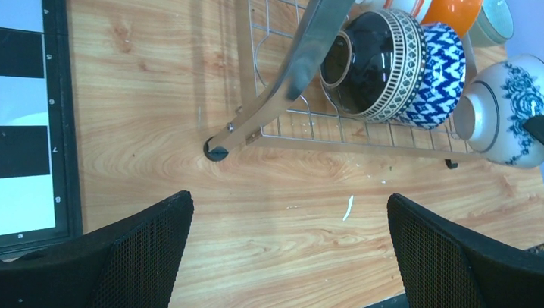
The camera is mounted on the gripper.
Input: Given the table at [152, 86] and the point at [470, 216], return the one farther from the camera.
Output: The point at [470, 216].
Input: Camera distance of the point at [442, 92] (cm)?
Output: 30.9 cm.
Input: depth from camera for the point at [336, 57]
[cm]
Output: 30.1 cm.
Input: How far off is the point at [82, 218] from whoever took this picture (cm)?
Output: 25.1 cm.
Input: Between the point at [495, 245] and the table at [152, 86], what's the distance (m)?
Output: 0.287 m.
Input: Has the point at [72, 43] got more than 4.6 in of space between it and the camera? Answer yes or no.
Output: Yes.
